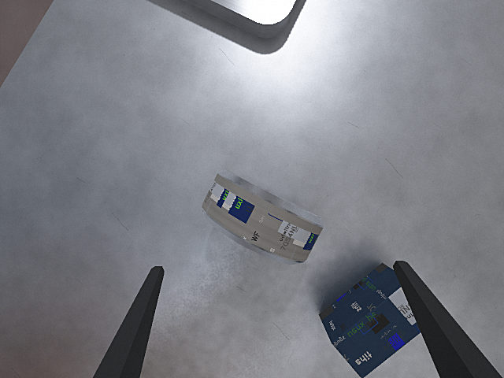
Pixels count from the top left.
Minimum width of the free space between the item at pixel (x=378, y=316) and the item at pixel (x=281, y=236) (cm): 6.3 cm
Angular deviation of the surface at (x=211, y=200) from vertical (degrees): 33°
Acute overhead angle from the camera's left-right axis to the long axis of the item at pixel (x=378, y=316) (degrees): 41°
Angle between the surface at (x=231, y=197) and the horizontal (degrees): 33°
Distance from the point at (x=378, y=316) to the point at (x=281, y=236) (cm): 10.9 cm
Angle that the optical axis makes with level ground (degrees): 88°
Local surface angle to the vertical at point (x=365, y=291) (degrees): 0°
